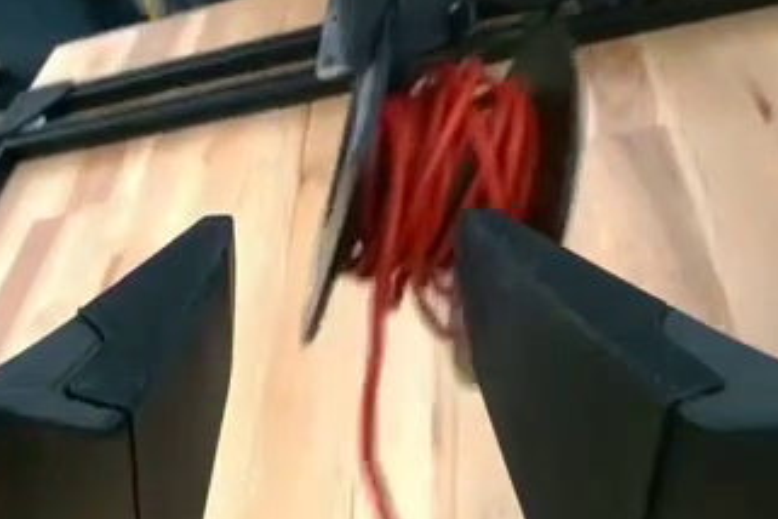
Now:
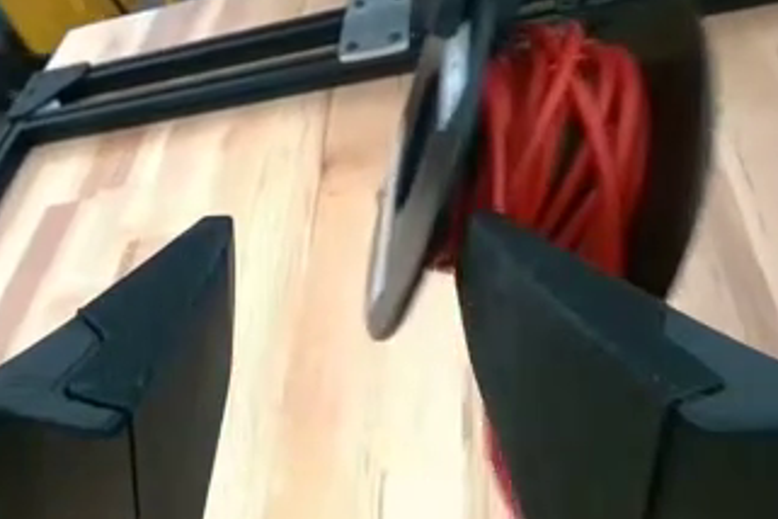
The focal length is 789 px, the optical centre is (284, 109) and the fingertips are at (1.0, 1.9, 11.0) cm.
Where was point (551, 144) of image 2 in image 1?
[448, 170]
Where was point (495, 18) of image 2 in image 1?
[391, 60]
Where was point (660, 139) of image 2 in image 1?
[545, 163]
